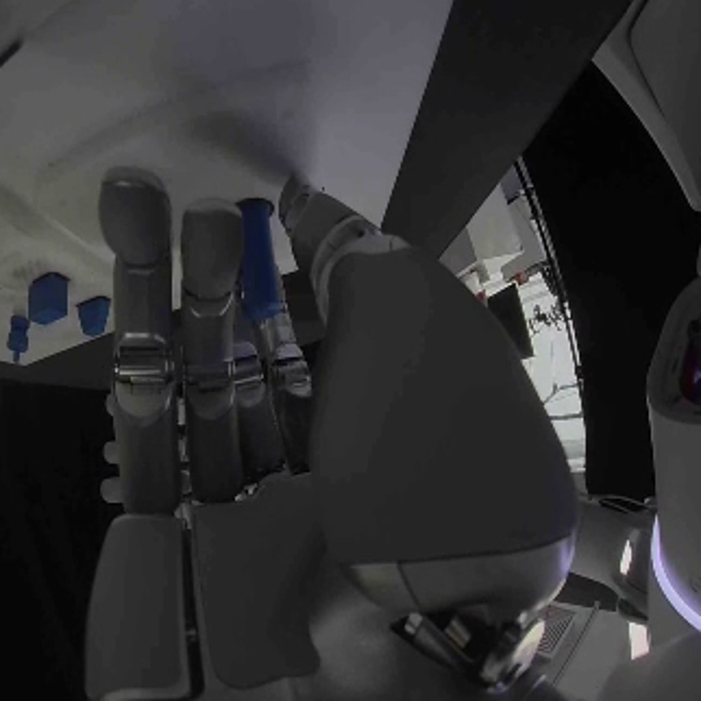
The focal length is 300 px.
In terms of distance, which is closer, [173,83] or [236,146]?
[173,83]

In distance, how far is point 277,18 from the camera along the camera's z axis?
5.5 cm

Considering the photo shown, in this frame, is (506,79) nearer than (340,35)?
No

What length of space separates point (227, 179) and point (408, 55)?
0.256 ft

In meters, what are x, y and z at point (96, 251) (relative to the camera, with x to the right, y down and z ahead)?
(-0.124, -0.034, 0.107)

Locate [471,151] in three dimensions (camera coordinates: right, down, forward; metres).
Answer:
(0.073, -0.092, 0.148)

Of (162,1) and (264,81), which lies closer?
(162,1)

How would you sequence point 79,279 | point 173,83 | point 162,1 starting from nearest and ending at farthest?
point 162,1 → point 173,83 → point 79,279

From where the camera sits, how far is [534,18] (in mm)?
69

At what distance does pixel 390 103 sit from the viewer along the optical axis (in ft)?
0.319

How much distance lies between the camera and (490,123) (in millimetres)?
127

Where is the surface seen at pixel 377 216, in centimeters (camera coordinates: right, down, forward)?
(1.8, -6.9, 18.2)

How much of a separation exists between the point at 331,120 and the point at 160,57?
63mm

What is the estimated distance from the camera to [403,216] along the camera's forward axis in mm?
203

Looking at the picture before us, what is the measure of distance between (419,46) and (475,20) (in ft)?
0.075

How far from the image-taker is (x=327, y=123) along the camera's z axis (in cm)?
9.6

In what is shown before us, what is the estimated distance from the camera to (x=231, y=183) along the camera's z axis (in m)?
0.104

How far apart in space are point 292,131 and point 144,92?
53mm

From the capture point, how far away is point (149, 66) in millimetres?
53

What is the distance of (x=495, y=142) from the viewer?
146 millimetres

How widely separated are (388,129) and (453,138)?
0.046 metres

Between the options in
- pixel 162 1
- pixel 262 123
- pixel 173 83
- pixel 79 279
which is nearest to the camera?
pixel 162 1

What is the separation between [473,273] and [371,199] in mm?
1547
